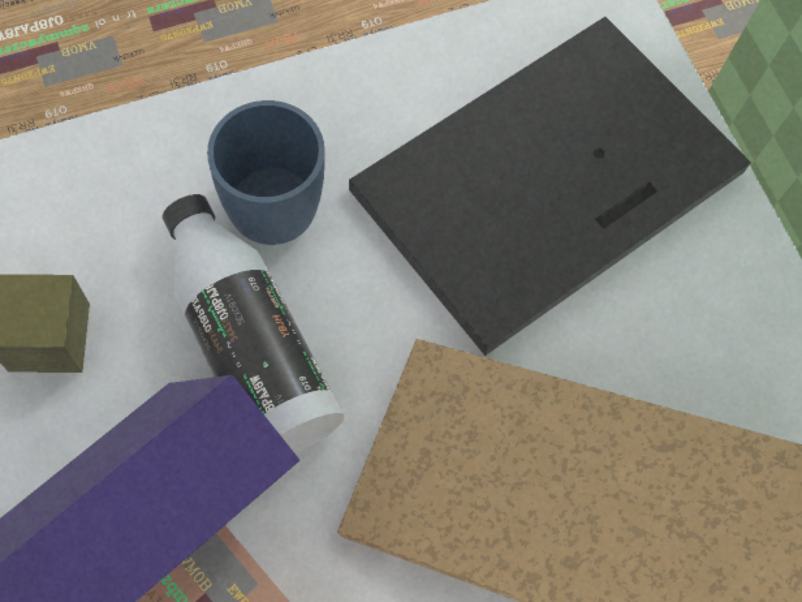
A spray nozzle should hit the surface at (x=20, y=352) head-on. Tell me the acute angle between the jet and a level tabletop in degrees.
2

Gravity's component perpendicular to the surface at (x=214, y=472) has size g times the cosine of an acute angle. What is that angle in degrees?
23

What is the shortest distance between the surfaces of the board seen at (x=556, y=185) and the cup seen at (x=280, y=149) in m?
0.02

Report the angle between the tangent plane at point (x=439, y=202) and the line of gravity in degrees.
90

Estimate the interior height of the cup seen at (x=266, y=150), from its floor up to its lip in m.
0.07

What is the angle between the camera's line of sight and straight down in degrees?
23

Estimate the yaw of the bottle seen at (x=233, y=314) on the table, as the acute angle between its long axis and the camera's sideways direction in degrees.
62

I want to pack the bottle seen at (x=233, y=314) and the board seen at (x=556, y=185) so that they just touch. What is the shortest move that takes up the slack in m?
0.08

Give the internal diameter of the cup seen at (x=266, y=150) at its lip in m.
0.06

